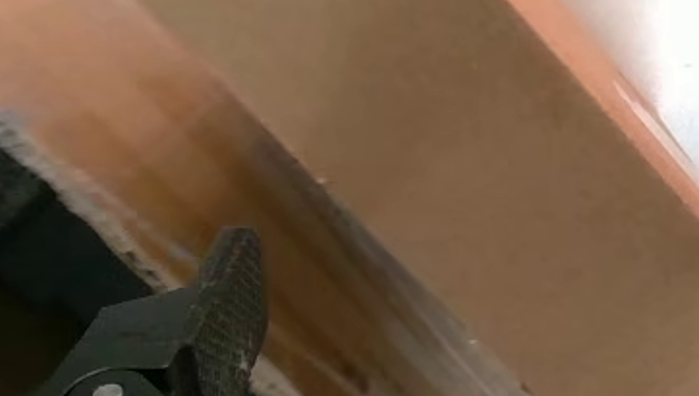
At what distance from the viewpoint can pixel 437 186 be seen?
173 mm

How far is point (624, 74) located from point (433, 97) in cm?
26.7

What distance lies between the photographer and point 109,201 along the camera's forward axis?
22.5 cm

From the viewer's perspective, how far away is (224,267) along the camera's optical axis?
146mm

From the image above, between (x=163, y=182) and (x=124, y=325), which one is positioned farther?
(x=163, y=182)

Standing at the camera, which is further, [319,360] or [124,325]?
[319,360]

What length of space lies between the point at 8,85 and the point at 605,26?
0.273 metres

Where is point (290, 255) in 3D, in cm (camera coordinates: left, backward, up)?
(1.9, -28.7, -1.9)

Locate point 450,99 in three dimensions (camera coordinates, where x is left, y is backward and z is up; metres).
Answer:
(-0.020, -0.165, 0.019)

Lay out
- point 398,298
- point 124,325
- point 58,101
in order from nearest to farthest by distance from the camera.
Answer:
point 124,325 < point 58,101 < point 398,298

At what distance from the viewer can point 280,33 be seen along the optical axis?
165 millimetres

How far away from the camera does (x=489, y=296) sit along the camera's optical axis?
180 millimetres

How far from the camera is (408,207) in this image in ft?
0.576

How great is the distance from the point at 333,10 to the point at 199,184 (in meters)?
0.119

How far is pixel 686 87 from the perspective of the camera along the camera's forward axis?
0.400 metres

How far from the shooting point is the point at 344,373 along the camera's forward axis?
0.269 metres

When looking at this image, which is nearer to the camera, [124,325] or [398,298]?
[124,325]

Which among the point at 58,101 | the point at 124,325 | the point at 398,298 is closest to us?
the point at 124,325

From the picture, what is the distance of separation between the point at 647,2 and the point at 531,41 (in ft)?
0.855

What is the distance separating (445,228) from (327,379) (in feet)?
0.329

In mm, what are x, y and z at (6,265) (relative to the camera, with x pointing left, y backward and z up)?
(185, -488, -37)

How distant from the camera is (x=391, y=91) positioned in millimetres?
166

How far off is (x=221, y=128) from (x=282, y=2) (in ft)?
0.470
